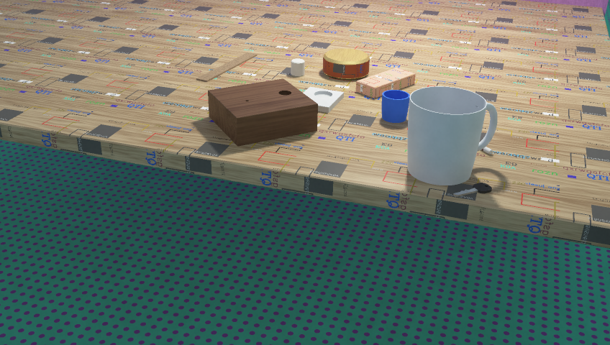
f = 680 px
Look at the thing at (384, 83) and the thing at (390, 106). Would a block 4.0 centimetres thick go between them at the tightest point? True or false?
True.
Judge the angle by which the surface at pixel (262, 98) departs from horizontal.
0°.
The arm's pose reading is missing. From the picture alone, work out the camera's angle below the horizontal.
28°.
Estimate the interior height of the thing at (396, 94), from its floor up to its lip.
3.1 centimetres.
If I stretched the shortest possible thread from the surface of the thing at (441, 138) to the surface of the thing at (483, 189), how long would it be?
1.5 centimetres.
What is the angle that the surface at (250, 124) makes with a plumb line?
0°.
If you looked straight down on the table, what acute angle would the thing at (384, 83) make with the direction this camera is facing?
46°.
